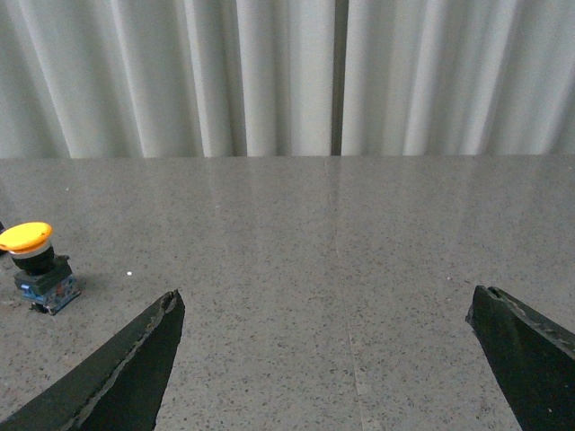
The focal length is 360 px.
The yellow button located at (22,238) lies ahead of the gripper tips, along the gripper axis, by 16.7 centimetres.
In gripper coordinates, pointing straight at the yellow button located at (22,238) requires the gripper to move down.
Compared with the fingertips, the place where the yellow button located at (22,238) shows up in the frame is higher.
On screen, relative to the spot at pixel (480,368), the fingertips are higher.
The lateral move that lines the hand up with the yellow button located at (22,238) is 22.6 centimetres to the left.
